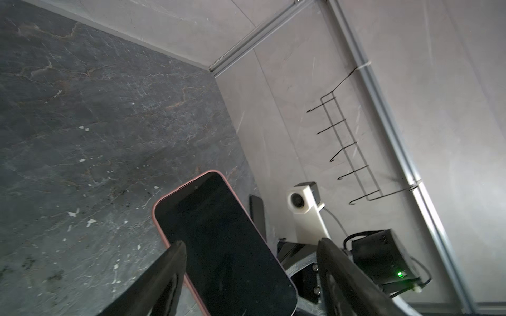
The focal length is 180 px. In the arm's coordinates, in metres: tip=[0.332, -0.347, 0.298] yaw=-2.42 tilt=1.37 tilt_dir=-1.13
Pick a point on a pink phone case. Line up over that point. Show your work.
Pink phone case: at (190, 284)
Where the gripper would land: (56, 299)
Offset right in the image ≈ 0.033 m
Offset up in the image ≈ -0.001 m
Image right, in the arm's axes = (cos(yaw), sin(yaw)) = (cos(-2.42), sin(-2.42)) = (-0.751, -0.661)
Image up, in the arm's axes = (-sin(yaw), cos(yaw)) = (0.661, -0.751)
Move = offset right · image right + offset up · image up = 0.033 · (-0.751, -0.661) + (-0.001) · (0.661, -0.751) = (-0.025, -0.021) m
Target = tip + move = (0.332, -0.347) + (-0.025, -0.021) = (0.307, -0.368) m
Length of the move = √((-0.025)² + (-0.021)²) = 0.033 m
Lined up before the move (within 0.02 m)? 0.033 ≥ 0.02, so no
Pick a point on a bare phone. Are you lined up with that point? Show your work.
Bare phone: at (238, 281)
Where the gripper would land: (56, 299)
Offset right in the image ≈ 0.067 m
Offset up in the image ≈ 0.002 m
Image right, in the arm's axes = (cos(yaw), sin(yaw)) = (cos(-2.42), sin(-2.42)) = (-0.751, -0.661)
Image up, in the arm's axes = (-sin(yaw), cos(yaw)) = (0.661, -0.751)
Move = offset right · image right + offset up · image up = 0.067 · (-0.751, -0.661) + 0.002 · (0.661, -0.751) = (-0.049, -0.046) m
Target = tip + move = (0.332, -0.347) + (-0.049, -0.046) = (0.283, -0.393) m
Length of the move = √((-0.049)² + (-0.046)²) = 0.067 m
Lined up (within 0.02 m)? 0.067 ≥ 0.02, so no
